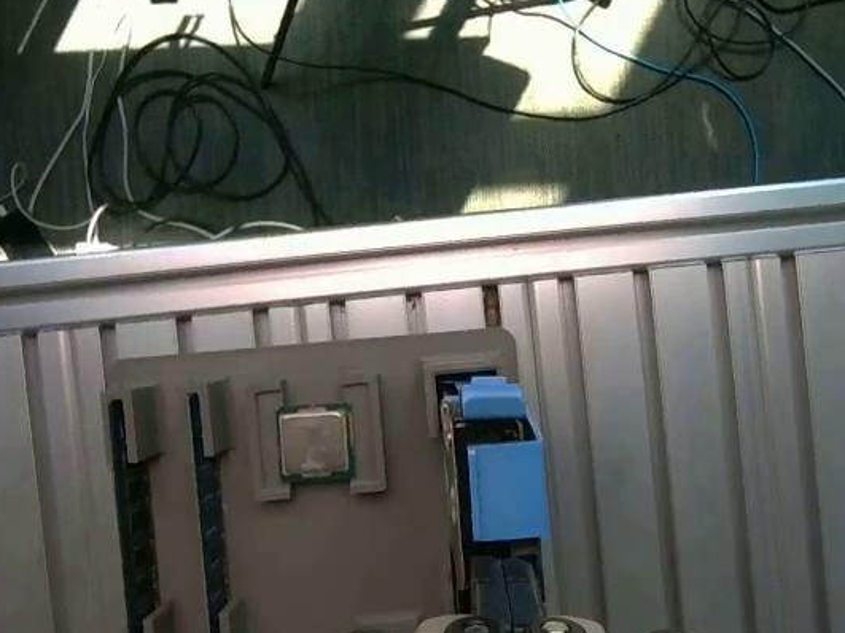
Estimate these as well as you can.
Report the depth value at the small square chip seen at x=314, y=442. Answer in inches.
12.0 in
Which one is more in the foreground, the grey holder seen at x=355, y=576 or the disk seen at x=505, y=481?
the disk
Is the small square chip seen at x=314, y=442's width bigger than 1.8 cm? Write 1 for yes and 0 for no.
1
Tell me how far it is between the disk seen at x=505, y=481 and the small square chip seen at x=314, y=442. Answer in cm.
16.0 cm
